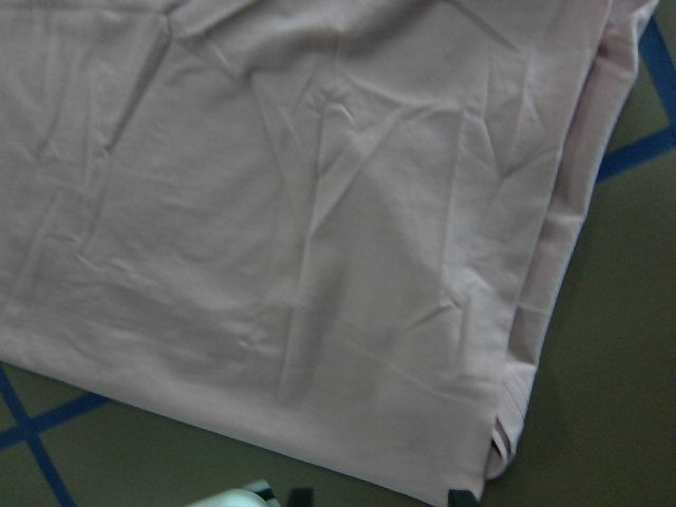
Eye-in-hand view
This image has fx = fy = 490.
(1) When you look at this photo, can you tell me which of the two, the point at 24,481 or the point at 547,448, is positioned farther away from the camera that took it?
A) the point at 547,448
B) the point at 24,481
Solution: B
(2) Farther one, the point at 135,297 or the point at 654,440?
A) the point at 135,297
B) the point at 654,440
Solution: A
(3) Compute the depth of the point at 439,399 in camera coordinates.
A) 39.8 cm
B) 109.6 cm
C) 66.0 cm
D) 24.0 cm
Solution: D
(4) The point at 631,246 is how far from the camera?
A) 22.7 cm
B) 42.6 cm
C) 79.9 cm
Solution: A
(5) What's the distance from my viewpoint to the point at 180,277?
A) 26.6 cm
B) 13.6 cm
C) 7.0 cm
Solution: A
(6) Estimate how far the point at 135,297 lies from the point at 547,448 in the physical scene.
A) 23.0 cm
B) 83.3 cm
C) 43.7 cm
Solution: A
